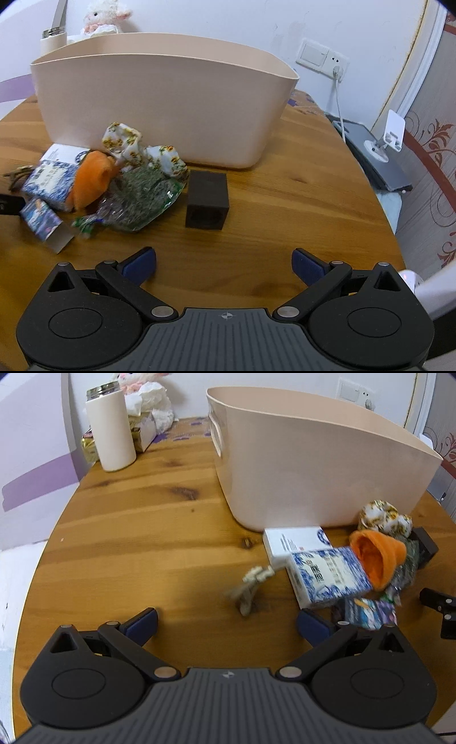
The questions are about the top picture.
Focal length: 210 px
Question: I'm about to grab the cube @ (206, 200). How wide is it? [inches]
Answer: 1.3 in

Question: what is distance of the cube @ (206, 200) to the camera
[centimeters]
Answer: 16.1 cm

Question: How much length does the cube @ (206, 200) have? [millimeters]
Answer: 49 mm

